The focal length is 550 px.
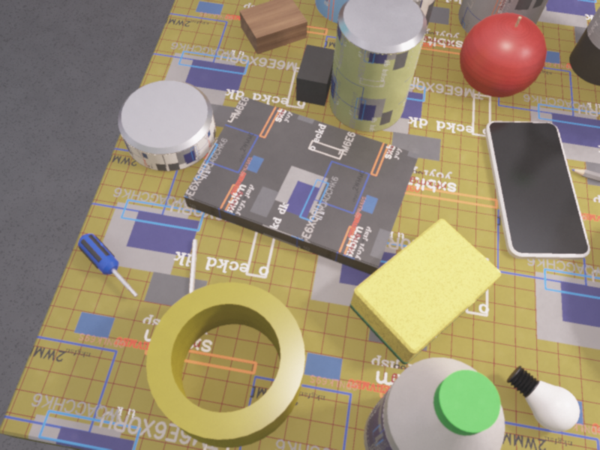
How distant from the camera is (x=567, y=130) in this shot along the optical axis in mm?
546

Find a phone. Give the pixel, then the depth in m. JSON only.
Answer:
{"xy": [535, 192], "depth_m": 0.501}

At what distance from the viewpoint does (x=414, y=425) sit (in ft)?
0.971

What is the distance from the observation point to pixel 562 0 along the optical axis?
2.080 ft

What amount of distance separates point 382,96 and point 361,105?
0.074 feet

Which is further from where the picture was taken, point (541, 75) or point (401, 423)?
point (541, 75)

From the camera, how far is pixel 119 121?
49.6 cm

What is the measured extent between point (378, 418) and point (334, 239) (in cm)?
16.1

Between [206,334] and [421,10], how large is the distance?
31.9 cm

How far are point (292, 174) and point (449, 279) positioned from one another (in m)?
0.163

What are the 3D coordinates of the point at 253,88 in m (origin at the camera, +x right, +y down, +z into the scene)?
(-0.047, -0.139, 0.561)

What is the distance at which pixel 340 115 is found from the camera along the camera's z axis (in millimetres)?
530

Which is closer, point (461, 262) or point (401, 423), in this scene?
point (401, 423)

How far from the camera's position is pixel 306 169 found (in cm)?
49.4

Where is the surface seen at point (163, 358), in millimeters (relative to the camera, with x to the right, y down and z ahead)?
(-94, 92, 382)

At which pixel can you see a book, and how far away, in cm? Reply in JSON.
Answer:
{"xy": [304, 184], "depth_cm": 48.7}

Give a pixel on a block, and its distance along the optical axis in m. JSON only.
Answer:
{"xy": [315, 75], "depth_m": 0.528}

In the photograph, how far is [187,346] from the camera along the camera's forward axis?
1.390 feet

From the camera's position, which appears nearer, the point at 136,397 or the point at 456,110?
the point at 136,397

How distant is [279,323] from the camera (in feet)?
1.299
